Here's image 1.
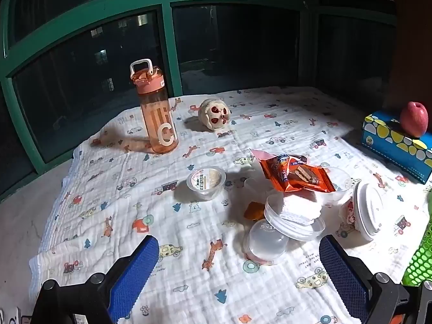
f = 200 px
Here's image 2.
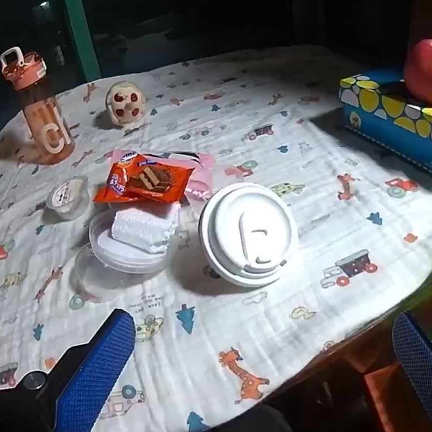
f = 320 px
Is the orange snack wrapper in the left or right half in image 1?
Right.

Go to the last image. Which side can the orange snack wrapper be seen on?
Left.

